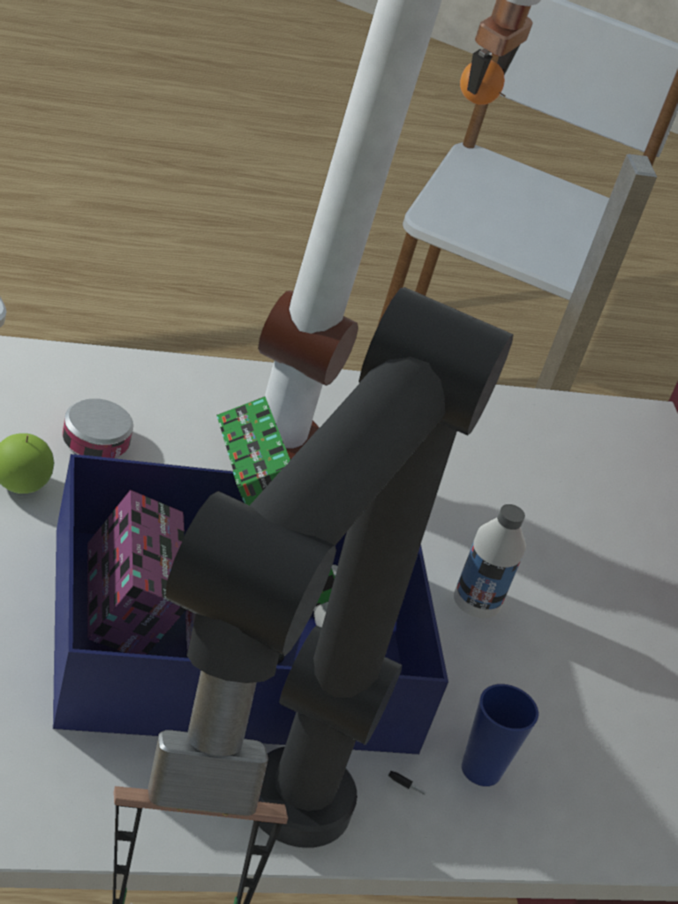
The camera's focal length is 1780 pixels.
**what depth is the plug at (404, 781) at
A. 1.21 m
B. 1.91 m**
B

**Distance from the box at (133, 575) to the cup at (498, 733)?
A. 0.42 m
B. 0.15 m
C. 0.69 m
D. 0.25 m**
A

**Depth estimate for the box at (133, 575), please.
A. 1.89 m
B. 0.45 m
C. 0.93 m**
A

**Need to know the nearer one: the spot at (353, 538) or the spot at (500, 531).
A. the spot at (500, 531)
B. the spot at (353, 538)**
B

